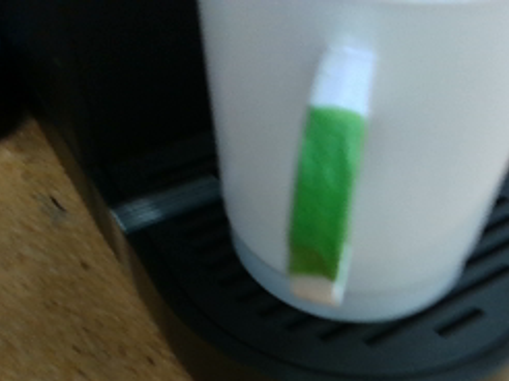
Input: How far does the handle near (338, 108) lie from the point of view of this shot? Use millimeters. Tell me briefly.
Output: From the viewpoint of this photo, the handle near (338, 108) is 84 mm away.
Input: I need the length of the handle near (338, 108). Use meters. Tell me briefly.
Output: From one end to the other, the handle near (338, 108) is roughly 0.038 m.
